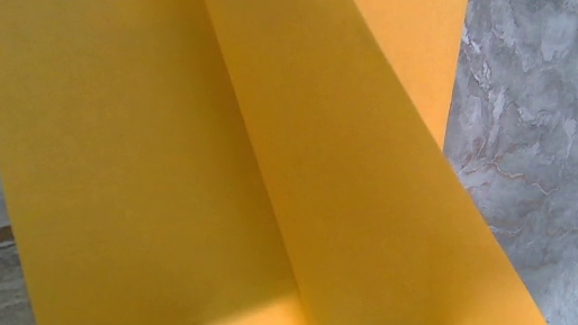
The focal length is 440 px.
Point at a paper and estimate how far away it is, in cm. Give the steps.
Position in the image: (140, 86)
Edge pixels: (20, 250), (440, 144)
Size in the image = √((440 − 20)² + (250 − 144)²) = 433 px
True size ≈ 7.0 cm
Distance from the camera = focal length × true size / size in the image = 440 × 7.0 / 433 = 7.1 cm
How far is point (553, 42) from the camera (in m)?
0.14
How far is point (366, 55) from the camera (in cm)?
7.4
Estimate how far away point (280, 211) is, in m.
0.08
